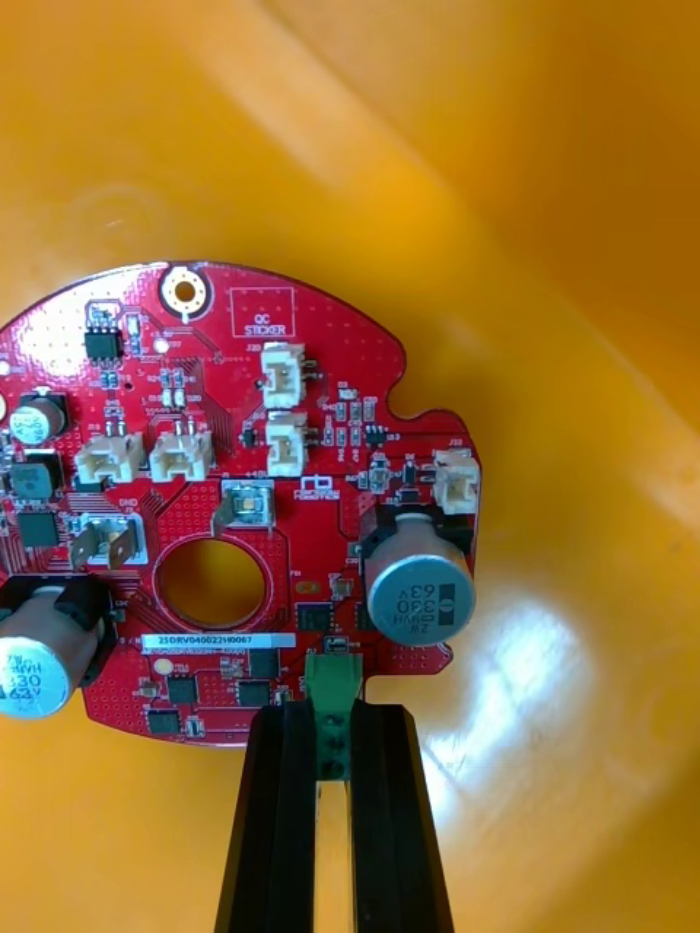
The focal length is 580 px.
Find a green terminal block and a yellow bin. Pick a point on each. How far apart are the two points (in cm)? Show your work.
Green terminal block: at (331, 688), depth ~ 9.8 cm
Yellow bin: at (531, 222), depth ~ 10.1 cm
Gap across the image ~ 8.9 cm
Depth gap = 10.1 - 9.8 = 0.3 cm
Distance = sqrt(gap across the image**2 + depth gap**2) = sqrt(8.9**2 + 0.3**2) = 8.9 cm
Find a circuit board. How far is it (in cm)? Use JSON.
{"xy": [149, 413], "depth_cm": 9.0}
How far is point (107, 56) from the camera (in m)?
0.09
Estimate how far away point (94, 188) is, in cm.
9.5
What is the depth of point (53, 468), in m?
0.09
